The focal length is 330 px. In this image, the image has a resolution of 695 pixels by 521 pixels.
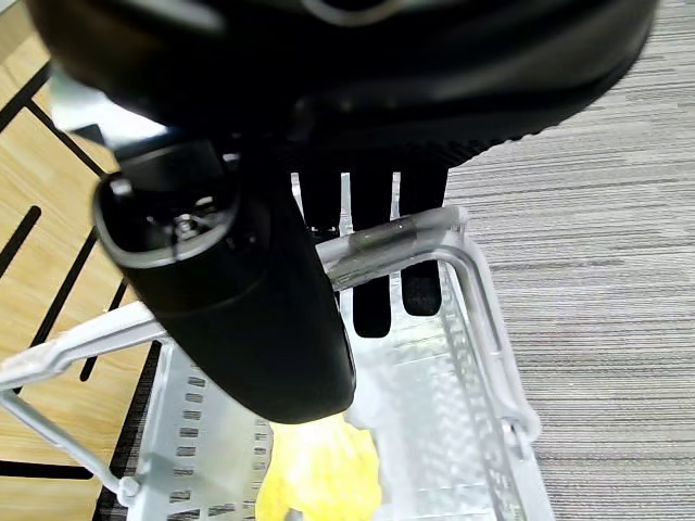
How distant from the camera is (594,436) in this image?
491 millimetres

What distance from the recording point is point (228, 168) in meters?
0.056

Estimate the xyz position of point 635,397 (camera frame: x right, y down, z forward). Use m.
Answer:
(0.450, 0.198, 0.507)

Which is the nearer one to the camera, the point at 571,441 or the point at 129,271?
the point at 129,271

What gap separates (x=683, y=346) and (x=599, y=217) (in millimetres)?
283

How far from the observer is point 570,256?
65.2 cm

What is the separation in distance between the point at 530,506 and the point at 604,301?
0.606 m

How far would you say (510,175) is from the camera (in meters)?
0.789

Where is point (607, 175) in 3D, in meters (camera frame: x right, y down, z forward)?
(0.587, -0.214, 0.737)

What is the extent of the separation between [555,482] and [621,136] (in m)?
0.794

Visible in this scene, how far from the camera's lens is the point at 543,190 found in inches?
29.46

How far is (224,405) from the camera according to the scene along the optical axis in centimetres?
30.7

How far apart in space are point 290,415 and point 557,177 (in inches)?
34.43

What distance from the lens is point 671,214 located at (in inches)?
25.88

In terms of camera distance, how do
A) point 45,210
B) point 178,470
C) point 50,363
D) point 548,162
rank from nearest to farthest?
point 50,363
point 178,470
point 45,210
point 548,162

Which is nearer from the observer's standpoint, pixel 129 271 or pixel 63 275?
pixel 129 271

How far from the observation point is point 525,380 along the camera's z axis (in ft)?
1.798

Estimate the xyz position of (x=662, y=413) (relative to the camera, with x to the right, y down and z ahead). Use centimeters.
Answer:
(47.9, 21.5, 48.9)

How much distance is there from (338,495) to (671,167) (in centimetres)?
94.2

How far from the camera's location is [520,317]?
0.605 metres

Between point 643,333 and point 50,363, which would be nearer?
point 50,363

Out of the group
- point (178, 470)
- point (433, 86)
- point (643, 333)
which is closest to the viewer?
point (433, 86)

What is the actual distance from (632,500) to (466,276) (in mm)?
579
